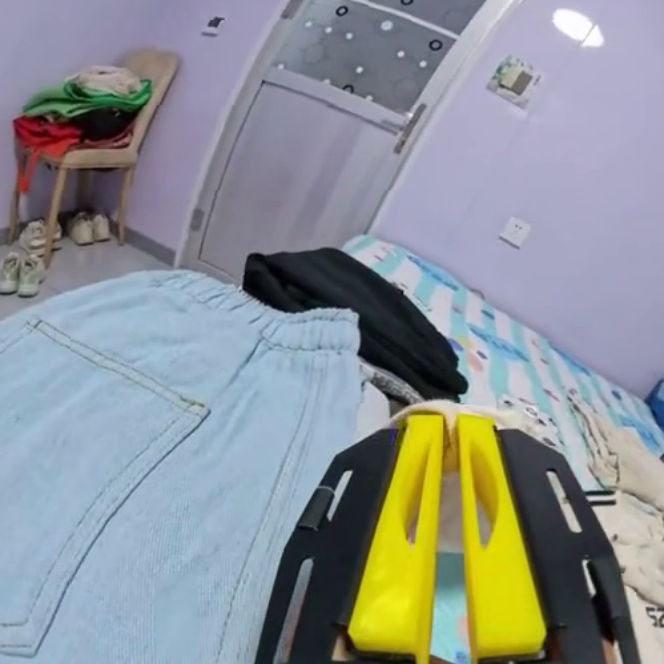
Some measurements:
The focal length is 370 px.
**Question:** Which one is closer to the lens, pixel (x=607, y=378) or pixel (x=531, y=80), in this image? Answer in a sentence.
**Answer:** Between pixel (x=531, y=80) and pixel (x=607, y=378), the nearer to the camera turns out to be pixel (x=531, y=80).

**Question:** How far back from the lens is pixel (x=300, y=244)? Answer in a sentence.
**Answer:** The estimated depth of pixel (x=300, y=244) from the camera is 2.24 m.

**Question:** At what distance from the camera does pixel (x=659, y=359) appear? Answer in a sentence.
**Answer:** Along the camera's viewing axis, pixel (x=659, y=359) is 1.62 m out.

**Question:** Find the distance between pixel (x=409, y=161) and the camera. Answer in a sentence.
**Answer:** The distance from the camera to pixel (x=409, y=161) is 1.89 m.

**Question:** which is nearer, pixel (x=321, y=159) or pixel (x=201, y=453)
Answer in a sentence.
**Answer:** In this photo, of pixel (x=321, y=159) and pixel (x=201, y=453), the one closer to the camera is pixel (x=201, y=453).

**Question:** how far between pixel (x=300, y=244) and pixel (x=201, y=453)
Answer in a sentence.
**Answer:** The straight-line distance between pixel (x=300, y=244) and pixel (x=201, y=453) is 2.07 m.

